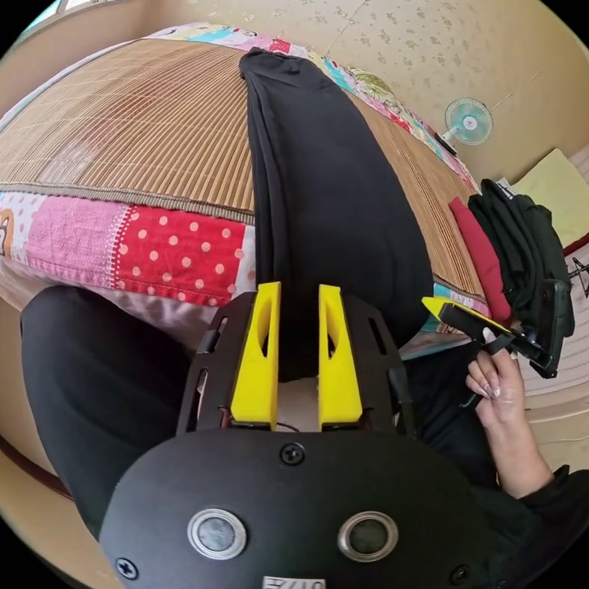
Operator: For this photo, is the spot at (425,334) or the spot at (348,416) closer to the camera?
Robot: the spot at (348,416)
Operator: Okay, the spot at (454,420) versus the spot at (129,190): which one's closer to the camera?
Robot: the spot at (129,190)
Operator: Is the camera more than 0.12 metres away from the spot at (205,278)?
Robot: yes
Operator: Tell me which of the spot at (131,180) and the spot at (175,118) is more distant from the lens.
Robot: the spot at (175,118)
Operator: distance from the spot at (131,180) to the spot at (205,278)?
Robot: about 0.155 metres
